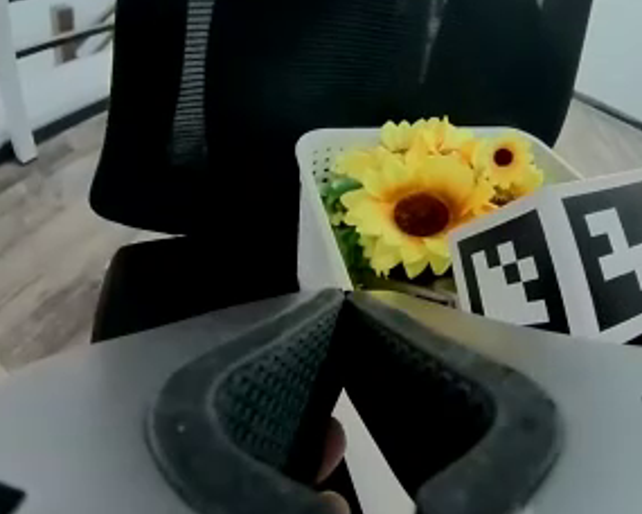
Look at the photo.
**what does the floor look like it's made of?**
wood or wood-look planks

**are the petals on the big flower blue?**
no, they're yellow

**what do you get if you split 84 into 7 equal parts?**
each part is 12.

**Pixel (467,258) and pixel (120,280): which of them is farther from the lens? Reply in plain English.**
Pixel (120,280) is the more distant one.

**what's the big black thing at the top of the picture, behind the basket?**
it looks like a black office chair with a mesh back.

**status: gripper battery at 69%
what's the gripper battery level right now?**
the gripper battery is at 69%.

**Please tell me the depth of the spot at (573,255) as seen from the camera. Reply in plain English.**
0.109m or so.

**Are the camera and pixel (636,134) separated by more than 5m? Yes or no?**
No.

